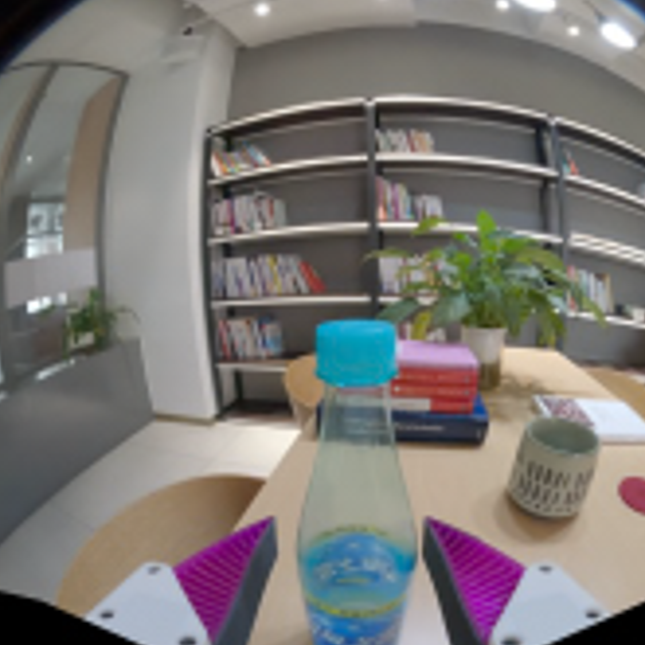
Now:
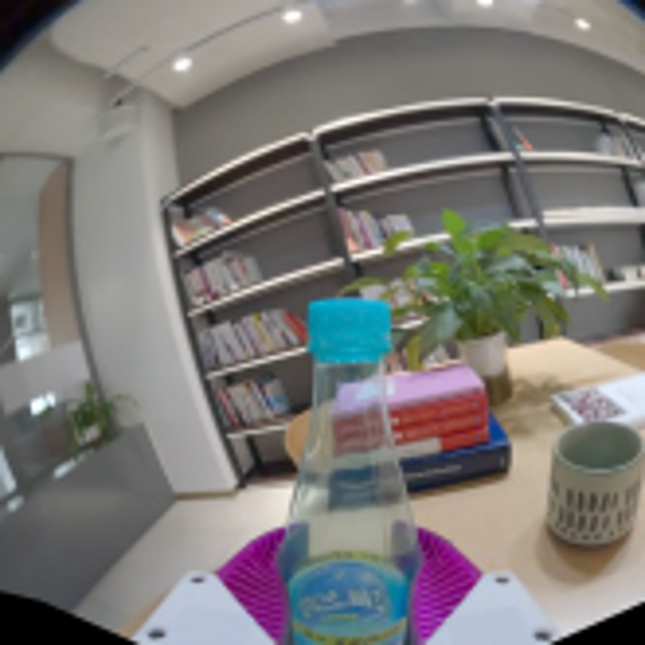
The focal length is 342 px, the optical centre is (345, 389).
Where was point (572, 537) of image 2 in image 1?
[526, 504]
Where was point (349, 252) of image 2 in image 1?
[377, 219]
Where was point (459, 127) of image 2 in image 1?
[513, 133]
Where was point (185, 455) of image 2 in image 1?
[172, 377]
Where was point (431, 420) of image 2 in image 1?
[427, 383]
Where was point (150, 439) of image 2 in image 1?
[142, 355]
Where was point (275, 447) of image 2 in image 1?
[260, 386]
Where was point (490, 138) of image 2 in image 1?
[540, 152]
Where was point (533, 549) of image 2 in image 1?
[492, 507]
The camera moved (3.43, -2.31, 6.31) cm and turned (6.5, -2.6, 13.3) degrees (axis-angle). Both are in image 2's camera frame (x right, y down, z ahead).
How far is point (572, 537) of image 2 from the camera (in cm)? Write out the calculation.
Same point in image 1: (526, 504)
Lens distortion: too large to triangulate
Estimated depth ≈ 22.8 cm
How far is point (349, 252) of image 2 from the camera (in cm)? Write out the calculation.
Same point in image 1: (377, 219)
Lens distortion: too large to triangulate
Estimated depth ≈ 173.2 cm
